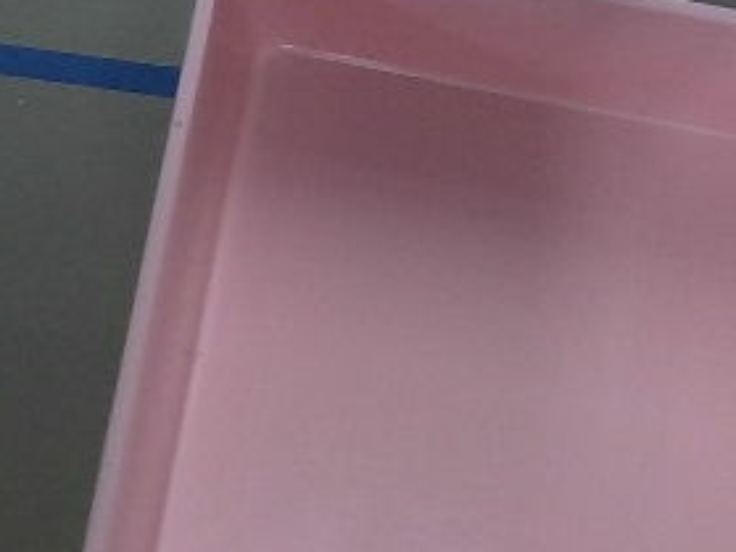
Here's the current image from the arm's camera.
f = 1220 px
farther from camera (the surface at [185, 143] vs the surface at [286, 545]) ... the surface at [286, 545]
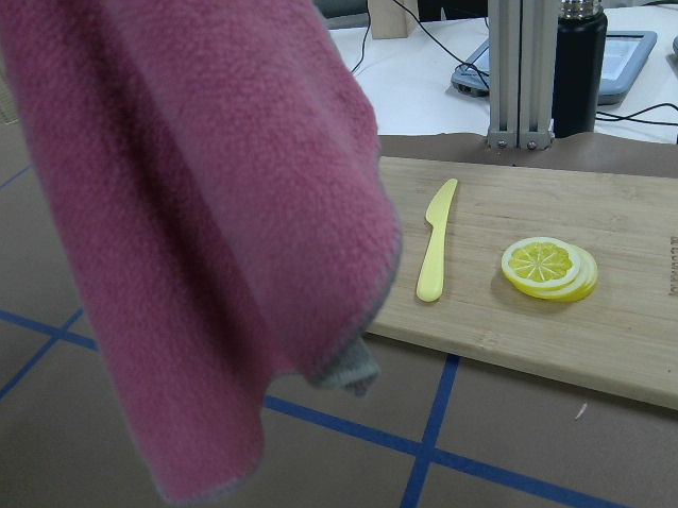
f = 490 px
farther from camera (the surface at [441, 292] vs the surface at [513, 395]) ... the surface at [441, 292]
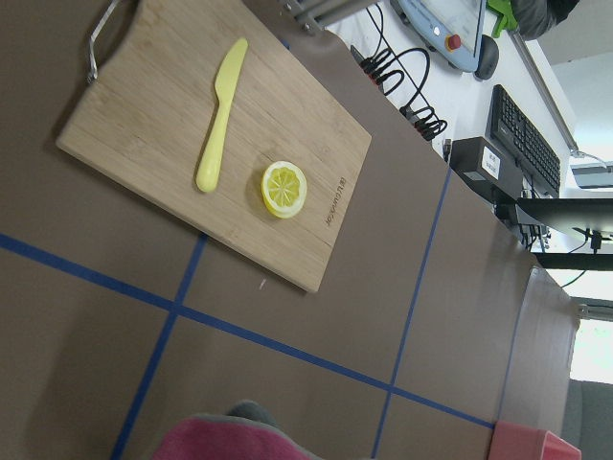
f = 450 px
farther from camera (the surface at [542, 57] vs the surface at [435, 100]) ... the surface at [542, 57]
